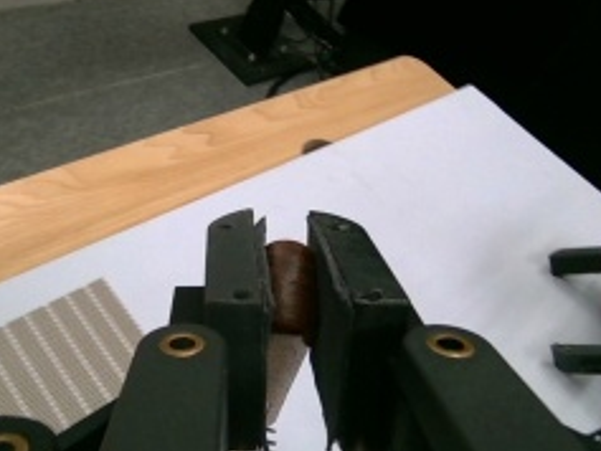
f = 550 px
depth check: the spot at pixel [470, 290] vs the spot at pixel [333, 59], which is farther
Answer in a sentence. In this photo, of the spot at pixel [470, 290] and the spot at pixel [333, 59], the more distant one is the spot at pixel [333, 59].
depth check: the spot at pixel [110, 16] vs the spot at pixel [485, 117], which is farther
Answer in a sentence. In this photo, of the spot at pixel [110, 16] and the spot at pixel [485, 117], the more distant one is the spot at pixel [110, 16].
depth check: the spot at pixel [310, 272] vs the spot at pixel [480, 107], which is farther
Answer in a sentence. In this photo, of the spot at pixel [310, 272] and the spot at pixel [480, 107], the more distant one is the spot at pixel [480, 107].
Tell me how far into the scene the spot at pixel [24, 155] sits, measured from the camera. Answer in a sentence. Seen from the camera, the spot at pixel [24, 155] lies at a depth of 1205 mm.
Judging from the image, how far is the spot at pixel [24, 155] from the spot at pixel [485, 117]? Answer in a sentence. The distance of the spot at pixel [24, 155] from the spot at pixel [485, 117] is about 1023 mm.
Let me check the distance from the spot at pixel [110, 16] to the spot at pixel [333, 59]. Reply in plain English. Straight-line distance, the spot at pixel [110, 16] to the spot at pixel [333, 59]: 717 mm.
